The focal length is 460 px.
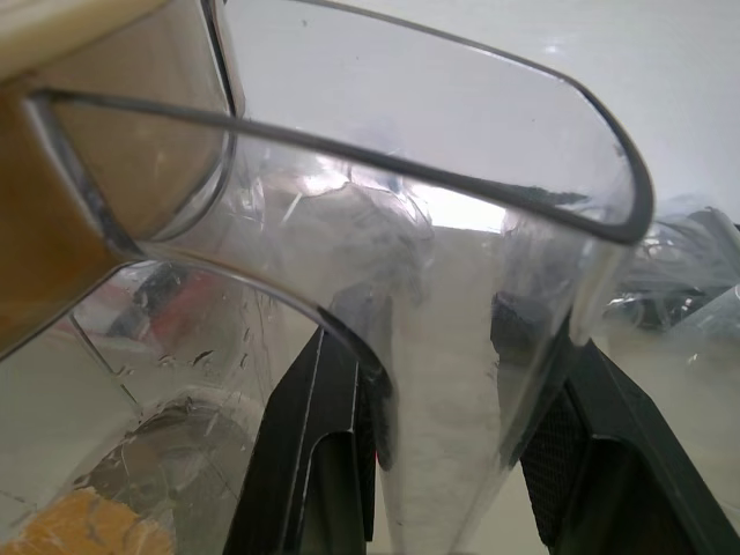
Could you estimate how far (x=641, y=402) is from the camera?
0.222 feet

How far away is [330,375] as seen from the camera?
0.229ft

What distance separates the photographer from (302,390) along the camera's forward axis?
0.221 feet

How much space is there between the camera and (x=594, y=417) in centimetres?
6.3

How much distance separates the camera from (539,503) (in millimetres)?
78

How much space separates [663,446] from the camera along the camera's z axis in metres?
0.061

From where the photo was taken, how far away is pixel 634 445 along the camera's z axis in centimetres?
5.9
